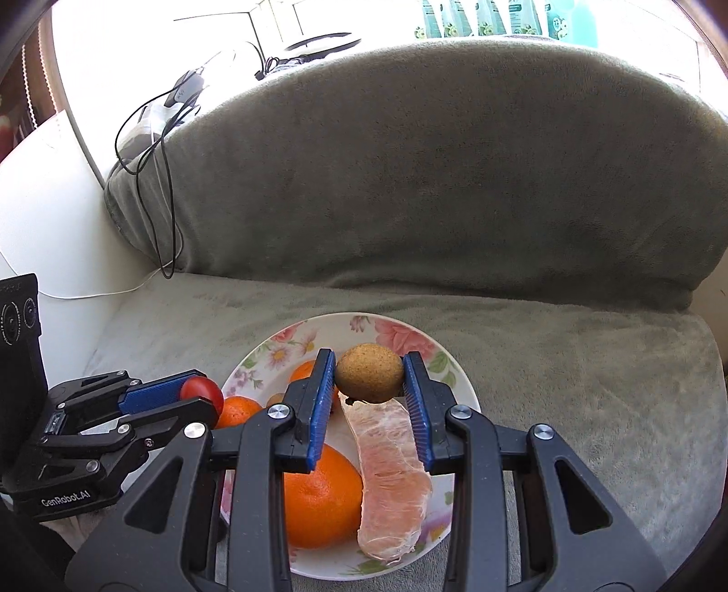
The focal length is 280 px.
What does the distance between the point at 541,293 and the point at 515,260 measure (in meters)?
0.04

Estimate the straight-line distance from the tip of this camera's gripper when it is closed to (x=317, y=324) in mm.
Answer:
84

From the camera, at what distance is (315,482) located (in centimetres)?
10.2

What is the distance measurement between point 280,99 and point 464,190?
147 millimetres

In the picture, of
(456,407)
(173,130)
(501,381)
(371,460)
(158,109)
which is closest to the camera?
(456,407)

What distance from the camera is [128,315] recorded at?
34.4cm

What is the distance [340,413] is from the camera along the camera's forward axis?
0.581 feet

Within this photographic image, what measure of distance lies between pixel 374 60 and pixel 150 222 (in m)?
0.39

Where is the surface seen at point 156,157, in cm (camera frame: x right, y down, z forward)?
(-24.1, -15.0, 23.1)

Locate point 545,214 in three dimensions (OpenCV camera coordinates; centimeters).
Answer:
(12.9, -5.2, 16.6)

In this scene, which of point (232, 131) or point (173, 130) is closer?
point (232, 131)

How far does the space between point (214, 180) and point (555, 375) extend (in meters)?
0.34

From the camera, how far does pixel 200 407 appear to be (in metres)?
0.11

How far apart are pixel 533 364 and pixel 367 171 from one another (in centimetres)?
18.3

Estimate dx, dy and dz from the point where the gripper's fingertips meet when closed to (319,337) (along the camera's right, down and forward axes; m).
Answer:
(-0.035, 0.001, 0.074)

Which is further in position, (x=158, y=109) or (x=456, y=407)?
(x=158, y=109)

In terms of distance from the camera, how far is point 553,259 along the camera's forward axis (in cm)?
18.7

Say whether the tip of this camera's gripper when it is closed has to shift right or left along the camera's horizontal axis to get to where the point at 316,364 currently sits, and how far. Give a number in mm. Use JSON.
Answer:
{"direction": "left", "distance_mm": 21}

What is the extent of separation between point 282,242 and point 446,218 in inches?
6.50

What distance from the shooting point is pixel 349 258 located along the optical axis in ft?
0.87

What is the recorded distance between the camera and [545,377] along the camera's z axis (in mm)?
158

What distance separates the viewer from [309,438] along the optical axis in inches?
2.76

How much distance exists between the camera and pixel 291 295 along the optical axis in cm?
27.6

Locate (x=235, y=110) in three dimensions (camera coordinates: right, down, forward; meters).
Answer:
(-0.104, -0.142, 0.175)

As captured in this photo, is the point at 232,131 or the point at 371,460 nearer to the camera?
the point at 371,460

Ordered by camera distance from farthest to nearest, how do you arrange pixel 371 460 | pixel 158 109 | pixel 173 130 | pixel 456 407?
pixel 158 109
pixel 173 130
pixel 371 460
pixel 456 407

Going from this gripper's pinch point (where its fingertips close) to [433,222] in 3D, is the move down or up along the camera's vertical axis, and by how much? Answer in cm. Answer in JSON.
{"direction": "up", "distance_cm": 8.6}
